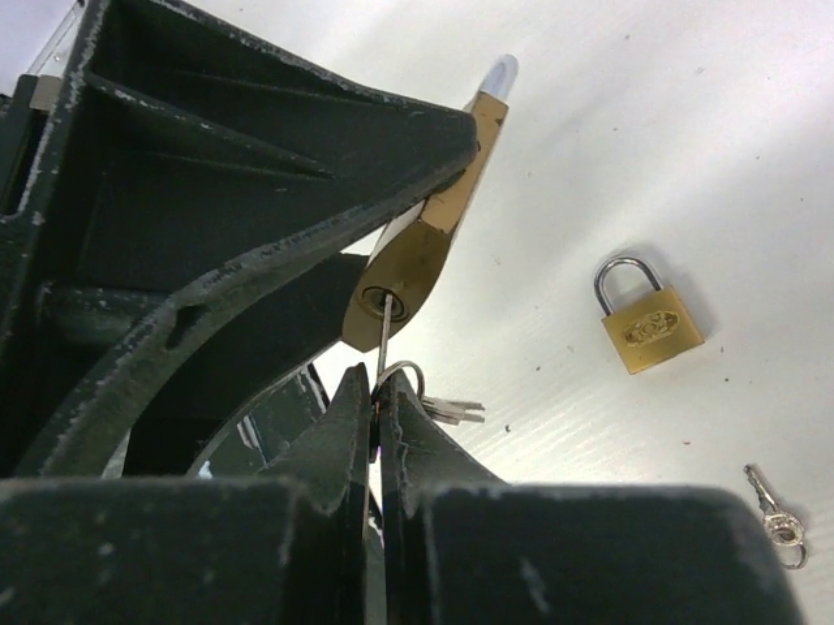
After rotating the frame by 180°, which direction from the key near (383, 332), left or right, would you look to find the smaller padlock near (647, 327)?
left
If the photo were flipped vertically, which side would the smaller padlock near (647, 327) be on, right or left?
right
